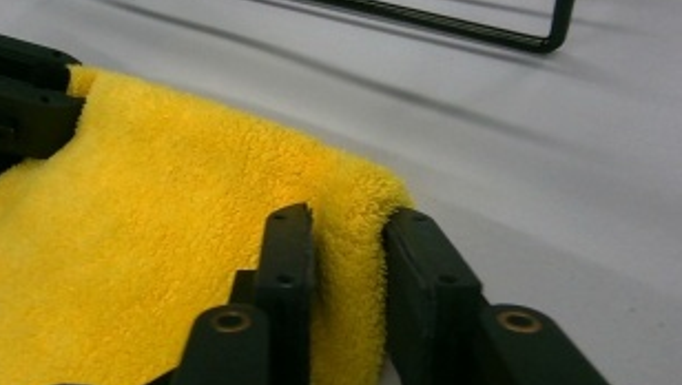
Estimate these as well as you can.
**What is the distance between the camera and point column 85, row 36?
(1) 3.8 in (2) 7.9 in (3) 1.9 in**
(2)

**What is the distance between the camera and point column 370, row 178?
(1) 5.8 in (2) 3.5 in (3) 2.1 in (4) 1.3 in**
(2)

**What is the distance between the camera and point column 601, row 23?
(1) 5.4 in (2) 14.9 in (3) 7.6 in (4) 10.6 in**
(1)

**What is the distance between the camera and point column 308, row 9?
(1) 6.7 in (2) 14.1 in**
(1)

**What is the distance between the camera and point column 598, row 23?
(1) 5.4 in (2) 1.5 in (3) 2.9 in**
(1)

**What is the distance between the camera and point column 262, row 65?
(1) 6.4 in (2) 3.1 in**
(1)

